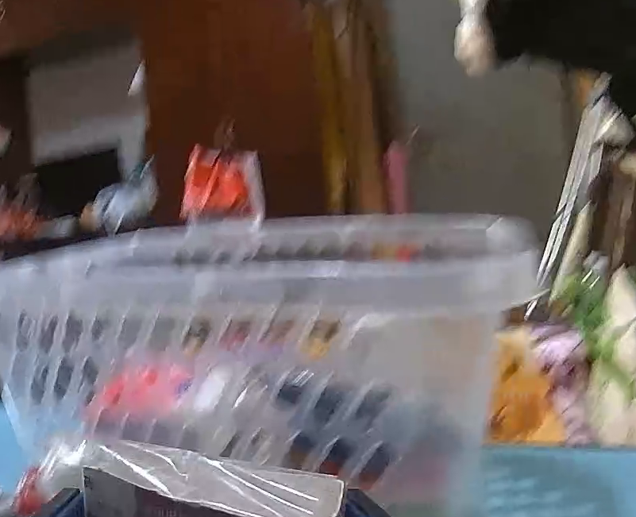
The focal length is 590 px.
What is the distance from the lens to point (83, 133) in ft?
10.230

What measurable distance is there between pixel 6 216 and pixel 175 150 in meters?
1.150

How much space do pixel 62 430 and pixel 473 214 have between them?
8.302 feet

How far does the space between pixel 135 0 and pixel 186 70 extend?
0.456 metres

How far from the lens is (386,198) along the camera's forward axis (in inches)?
107.84

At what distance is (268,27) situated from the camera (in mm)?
2402

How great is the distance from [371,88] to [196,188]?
94.4cm

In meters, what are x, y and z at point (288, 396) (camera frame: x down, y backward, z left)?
(0.051, -0.214, 0.010)

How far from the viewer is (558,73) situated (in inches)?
97.30

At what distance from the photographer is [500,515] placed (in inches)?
10.09

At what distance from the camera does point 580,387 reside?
95.0cm

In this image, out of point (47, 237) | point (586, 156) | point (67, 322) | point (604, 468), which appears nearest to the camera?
point (67, 322)

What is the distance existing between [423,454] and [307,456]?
1.78 inches

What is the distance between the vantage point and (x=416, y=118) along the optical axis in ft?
8.658

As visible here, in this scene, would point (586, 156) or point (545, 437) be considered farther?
point (586, 156)

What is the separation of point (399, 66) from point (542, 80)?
656mm

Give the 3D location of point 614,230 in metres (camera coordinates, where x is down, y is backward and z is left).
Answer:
(-0.107, -1.519, -0.833)

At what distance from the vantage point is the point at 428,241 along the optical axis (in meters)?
0.355

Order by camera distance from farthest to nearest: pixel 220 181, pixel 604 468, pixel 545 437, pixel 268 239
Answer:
1. pixel 220 181
2. pixel 545 437
3. pixel 268 239
4. pixel 604 468

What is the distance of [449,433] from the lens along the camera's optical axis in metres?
0.210

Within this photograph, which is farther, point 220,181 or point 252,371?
point 220,181

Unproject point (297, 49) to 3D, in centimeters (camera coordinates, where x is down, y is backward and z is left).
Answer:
(-88.2, -239.6, 6.0)

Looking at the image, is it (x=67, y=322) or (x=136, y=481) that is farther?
(x=67, y=322)
